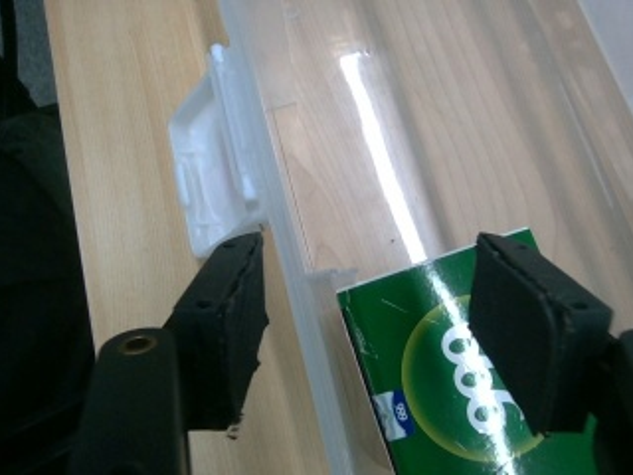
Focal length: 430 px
**Let me know whether the surface at (220, 192) is farther from the camera than 39 cm.
1: Yes
2: No**
2

**What's the distance to the green box at (426, 394) from the camera position?
1: 42 cm
2: 71 cm
3: 14 cm
4: 24 cm**
3

**Is the surface at (436, 357) in front of the surface at (448, 56), as seen from the camera?
1: No
2: Yes**
2

**Nearer to camera: the surface at (194, 161), or the surface at (542, 44)?
1: the surface at (194, 161)
2: the surface at (542, 44)**
1

**Taking the surface at (546, 246) as the closer one, how much farther is the surface at (264, 42)?
1: 9 cm
2: 4 cm**
2

